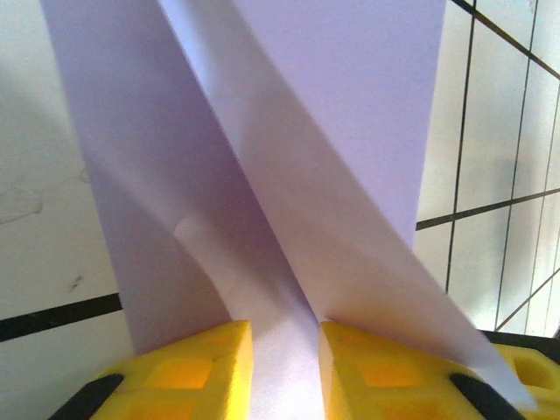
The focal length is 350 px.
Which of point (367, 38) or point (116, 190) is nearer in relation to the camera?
point (116, 190)

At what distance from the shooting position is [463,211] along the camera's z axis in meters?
0.189

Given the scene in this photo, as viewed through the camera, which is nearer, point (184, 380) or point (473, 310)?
point (184, 380)

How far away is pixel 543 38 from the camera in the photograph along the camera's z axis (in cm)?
24.6

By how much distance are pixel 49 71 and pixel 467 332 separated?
9.2 centimetres

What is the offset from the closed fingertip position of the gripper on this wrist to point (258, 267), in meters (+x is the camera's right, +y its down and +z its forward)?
(-0.007, -0.019, 0.002)

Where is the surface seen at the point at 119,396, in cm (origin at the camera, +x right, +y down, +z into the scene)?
(-2.7, 3.1, 5.8)

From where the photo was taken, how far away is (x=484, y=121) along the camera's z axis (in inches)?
7.55

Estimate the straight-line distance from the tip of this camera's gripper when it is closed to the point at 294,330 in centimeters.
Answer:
1.6

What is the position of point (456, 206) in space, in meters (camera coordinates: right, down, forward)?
(0.094, -0.003, 0.182)

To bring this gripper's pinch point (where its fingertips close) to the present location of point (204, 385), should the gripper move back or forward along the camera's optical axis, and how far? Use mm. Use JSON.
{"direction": "back", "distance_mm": 33}

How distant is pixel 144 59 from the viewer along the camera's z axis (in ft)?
0.224

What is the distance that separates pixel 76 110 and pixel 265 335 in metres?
0.074

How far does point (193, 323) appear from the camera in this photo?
84 mm

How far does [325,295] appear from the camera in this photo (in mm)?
92

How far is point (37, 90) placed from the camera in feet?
0.189

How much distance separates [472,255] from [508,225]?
0.070m

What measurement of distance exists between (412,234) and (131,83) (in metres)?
0.128

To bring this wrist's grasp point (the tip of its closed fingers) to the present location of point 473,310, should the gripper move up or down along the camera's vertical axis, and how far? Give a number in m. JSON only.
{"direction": "down", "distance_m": 0.030}

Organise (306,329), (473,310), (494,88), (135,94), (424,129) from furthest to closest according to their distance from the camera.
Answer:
1. (473,310)
2. (494,88)
3. (424,129)
4. (306,329)
5. (135,94)

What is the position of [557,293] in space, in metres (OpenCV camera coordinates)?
(0.356, 0.104, 0.437)

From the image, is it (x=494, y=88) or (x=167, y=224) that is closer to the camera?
(x=167, y=224)

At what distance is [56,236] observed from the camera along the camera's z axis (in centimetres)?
6.2

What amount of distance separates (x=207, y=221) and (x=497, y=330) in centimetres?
28.0

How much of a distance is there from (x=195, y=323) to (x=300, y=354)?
0.044 m

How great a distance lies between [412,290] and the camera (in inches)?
2.90

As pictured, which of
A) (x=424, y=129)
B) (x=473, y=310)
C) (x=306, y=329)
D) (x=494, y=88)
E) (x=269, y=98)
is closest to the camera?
(x=269, y=98)
